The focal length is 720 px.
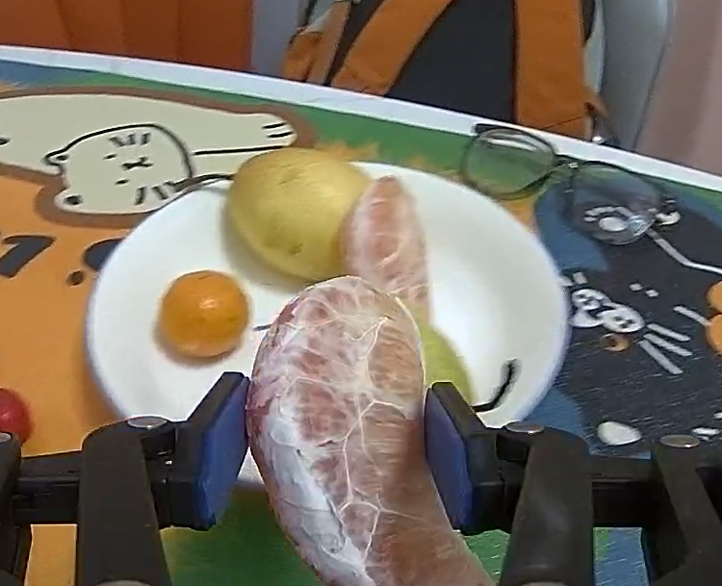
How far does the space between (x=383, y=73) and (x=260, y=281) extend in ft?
1.389

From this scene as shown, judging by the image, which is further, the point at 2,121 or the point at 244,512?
the point at 2,121

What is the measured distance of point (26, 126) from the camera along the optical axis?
50.7 centimetres

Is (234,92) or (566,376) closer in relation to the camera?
(566,376)

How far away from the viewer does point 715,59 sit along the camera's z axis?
1346mm

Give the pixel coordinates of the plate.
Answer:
(497, 248)

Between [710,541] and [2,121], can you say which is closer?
[710,541]

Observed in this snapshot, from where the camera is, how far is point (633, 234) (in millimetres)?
398

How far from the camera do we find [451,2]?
2.342ft

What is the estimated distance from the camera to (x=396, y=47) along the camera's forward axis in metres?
0.715

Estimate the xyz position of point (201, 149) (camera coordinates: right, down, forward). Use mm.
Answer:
(-109, -97, 476)

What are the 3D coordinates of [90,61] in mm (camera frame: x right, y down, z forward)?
(-249, -210, 603)

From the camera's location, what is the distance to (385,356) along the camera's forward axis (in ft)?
0.456

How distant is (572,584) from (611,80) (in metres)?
0.717

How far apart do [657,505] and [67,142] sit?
494 mm

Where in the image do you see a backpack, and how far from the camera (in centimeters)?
[460, 24], 70.3 centimeters

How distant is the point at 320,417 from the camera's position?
0.129m

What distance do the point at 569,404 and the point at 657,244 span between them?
0.463 ft

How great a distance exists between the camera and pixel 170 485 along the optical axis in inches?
3.81
